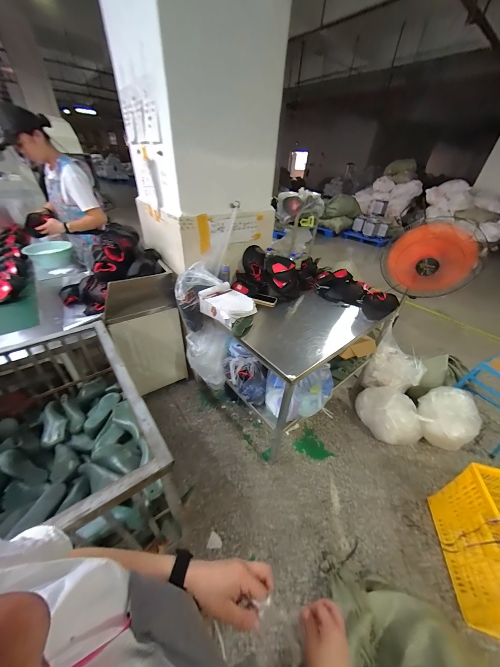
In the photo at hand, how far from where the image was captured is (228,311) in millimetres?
1116

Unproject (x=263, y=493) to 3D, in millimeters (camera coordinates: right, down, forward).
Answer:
(76, 884, 1277)

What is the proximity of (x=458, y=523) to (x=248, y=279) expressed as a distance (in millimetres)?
1661

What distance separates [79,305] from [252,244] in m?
1.099

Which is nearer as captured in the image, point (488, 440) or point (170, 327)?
point (170, 327)

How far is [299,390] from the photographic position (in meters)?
1.146

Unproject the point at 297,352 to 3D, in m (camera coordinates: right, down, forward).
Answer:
(0.224, 0.089, 1.081)

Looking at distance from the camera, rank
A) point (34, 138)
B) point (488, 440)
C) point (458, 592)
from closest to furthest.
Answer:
point (458, 592) < point (34, 138) < point (488, 440)

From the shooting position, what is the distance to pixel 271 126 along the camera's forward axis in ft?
3.779

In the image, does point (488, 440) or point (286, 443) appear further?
point (488, 440)

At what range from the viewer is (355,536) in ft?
3.782

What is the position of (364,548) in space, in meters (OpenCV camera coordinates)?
(0.553, 1.039, 1.117)

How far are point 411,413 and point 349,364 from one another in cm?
49.1

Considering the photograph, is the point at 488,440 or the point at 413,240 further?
the point at 488,440

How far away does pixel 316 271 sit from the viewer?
1.728m

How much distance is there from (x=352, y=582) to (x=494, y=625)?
21.61 inches

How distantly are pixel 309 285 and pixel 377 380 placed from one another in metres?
0.913

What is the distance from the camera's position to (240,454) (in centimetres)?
143.6

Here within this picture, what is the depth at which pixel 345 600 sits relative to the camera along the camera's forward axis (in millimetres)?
882

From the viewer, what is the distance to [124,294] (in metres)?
1.499

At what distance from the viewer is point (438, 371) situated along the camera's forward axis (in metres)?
1.731

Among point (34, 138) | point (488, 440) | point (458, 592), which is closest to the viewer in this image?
point (458, 592)

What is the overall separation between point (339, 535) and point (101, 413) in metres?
1.284
